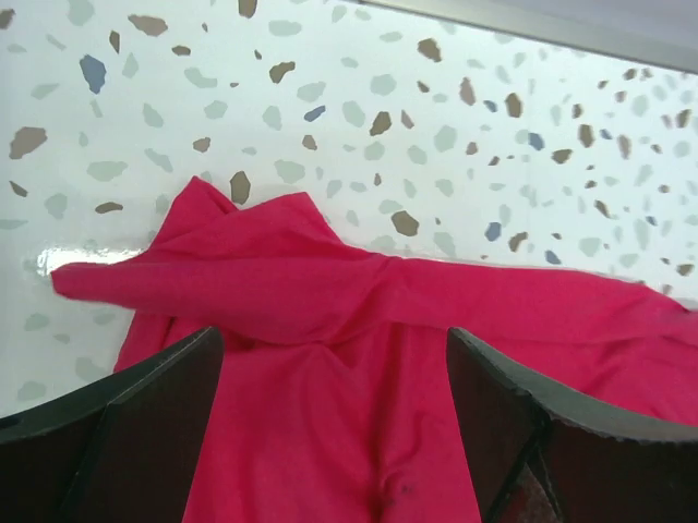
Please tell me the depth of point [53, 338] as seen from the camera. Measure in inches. 9.2
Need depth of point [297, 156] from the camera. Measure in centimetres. 27.5
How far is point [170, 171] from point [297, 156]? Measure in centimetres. 7.7
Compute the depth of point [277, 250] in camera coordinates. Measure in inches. 10.1
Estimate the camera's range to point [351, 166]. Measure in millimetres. 285
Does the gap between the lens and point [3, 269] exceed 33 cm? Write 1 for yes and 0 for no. 0
